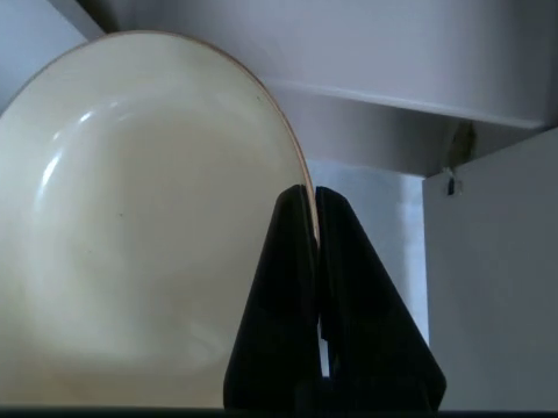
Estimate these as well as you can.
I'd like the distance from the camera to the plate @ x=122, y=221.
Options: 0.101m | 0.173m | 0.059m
0.173m
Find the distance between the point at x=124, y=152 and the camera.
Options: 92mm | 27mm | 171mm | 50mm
171mm
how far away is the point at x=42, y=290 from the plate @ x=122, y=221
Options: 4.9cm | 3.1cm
4.9cm
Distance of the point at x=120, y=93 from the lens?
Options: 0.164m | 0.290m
0.164m
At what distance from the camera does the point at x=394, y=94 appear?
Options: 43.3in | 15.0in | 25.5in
15.0in
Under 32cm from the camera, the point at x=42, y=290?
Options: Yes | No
Yes
